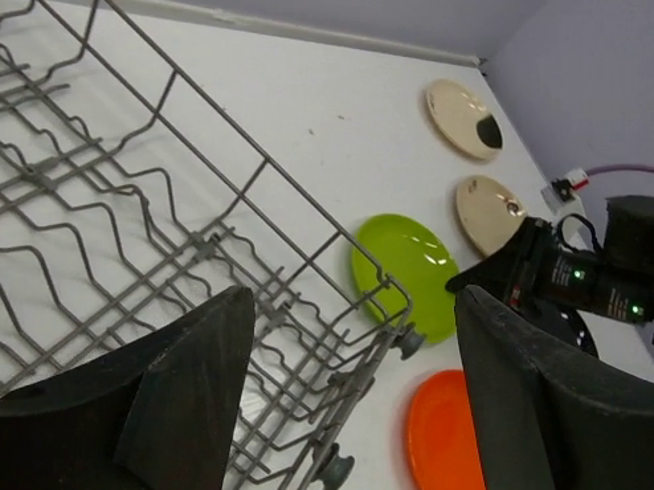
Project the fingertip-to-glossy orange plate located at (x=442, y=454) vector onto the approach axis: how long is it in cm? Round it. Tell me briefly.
About 6cm.
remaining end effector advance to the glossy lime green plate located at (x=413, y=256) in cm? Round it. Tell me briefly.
Looks like 27cm.
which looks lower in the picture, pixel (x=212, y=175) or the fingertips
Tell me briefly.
In the picture, the fingertips appear lower than pixel (x=212, y=175).
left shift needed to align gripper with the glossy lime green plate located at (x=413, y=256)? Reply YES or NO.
NO
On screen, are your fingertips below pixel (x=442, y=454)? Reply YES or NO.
NO.
